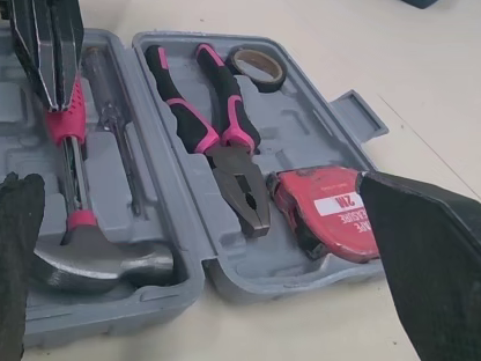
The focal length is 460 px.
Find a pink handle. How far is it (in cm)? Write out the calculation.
Pixel: (65, 124)
Edge pixels: (44, 113), (84, 109)
Apparent size = √((84 - 44)² + (113 - 109)²) = 40 px
Actual size ≈ 2.0 cm
Distance from the camera = focal length · actual size / apparent size = 460 · 2.0 / 40 = 23.0 cm
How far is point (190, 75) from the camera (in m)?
0.303
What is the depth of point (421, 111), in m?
0.370
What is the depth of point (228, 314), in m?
0.198
